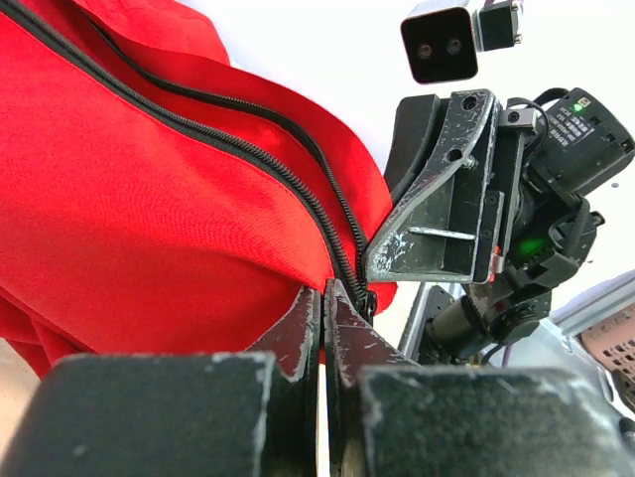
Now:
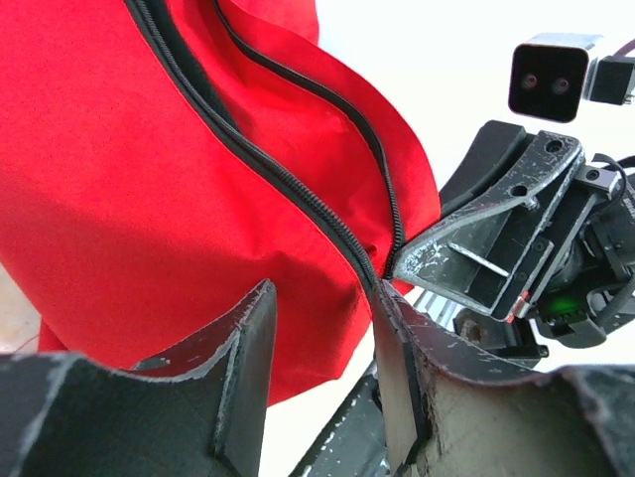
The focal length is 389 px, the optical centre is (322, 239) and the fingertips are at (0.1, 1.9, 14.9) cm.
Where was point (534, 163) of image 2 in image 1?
[458, 124]
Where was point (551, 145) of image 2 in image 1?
[466, 103]
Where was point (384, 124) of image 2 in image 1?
[318, 126]
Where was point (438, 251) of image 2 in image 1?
[401, 240]
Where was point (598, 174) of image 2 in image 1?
[518, 114]
